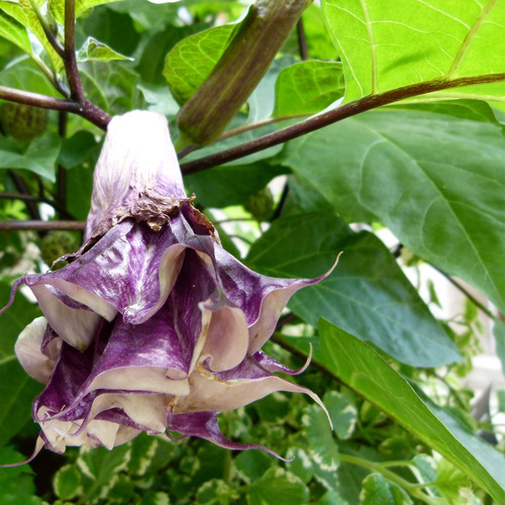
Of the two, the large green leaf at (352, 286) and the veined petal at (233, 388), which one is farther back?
Looks like the large green leaf.
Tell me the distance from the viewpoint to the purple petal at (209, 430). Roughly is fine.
The purple petal at (209, 430) sits about 26cm away.
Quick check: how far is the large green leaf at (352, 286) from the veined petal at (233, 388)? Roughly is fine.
About 17cm, straight-line.
